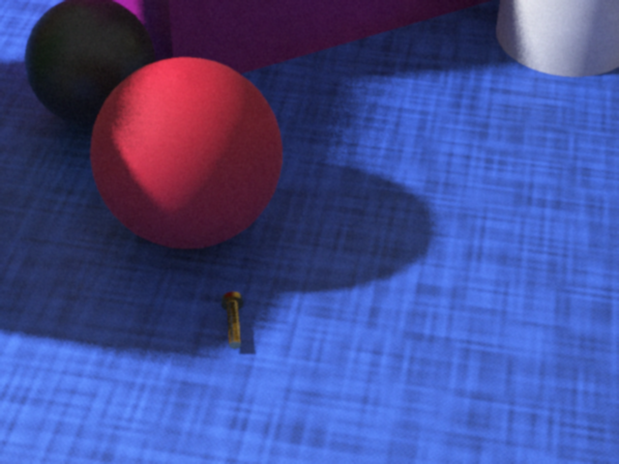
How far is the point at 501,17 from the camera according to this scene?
52.9 centimetres

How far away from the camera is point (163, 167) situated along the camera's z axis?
395 millimetres

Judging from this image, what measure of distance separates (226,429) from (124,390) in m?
0.04

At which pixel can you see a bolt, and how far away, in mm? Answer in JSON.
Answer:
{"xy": [232, 308], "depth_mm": 412}

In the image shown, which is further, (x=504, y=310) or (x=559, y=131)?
(x=559, y=131)

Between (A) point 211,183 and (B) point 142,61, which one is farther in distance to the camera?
(B) point 142,61

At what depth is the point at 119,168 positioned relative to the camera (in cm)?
40.1

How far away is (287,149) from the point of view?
48.2cm

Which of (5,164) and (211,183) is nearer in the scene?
(211,183)

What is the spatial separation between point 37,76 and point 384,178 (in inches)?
5.42

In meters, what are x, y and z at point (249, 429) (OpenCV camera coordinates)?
(-0.019, 0.062, 0.383)

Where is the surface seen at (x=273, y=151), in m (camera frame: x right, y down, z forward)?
(-0.012, -0.027, 0.414)

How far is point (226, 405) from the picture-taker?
38.9 centimetres

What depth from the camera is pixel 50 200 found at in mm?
458

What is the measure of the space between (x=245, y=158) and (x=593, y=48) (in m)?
0.18

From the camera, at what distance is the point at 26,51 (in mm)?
468

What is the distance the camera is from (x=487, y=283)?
1.410 feet

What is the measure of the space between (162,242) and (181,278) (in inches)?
0.72
